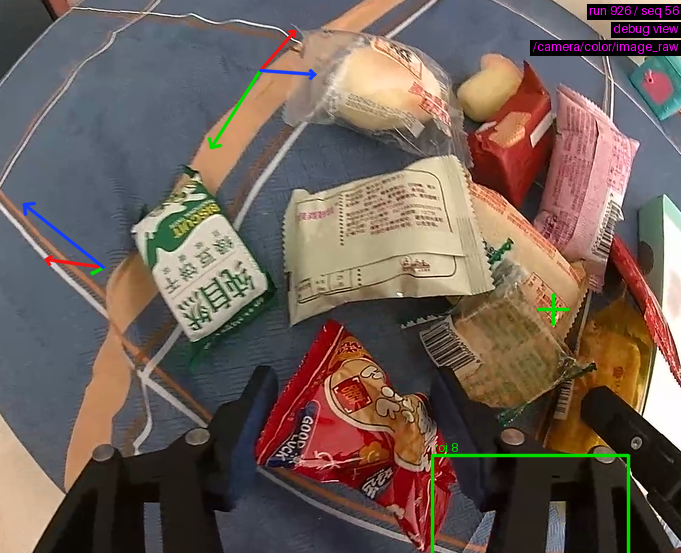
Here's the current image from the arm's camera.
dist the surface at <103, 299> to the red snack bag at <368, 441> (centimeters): 15
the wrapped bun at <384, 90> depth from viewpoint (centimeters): 13
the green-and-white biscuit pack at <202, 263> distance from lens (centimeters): 13
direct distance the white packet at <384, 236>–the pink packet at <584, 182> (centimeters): 11
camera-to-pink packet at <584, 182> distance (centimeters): 13
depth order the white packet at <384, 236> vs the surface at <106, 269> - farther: surface at <106, 269>
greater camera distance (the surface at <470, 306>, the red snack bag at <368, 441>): surface at <470, 306>
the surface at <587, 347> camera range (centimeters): 12
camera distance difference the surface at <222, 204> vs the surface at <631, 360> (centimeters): 5
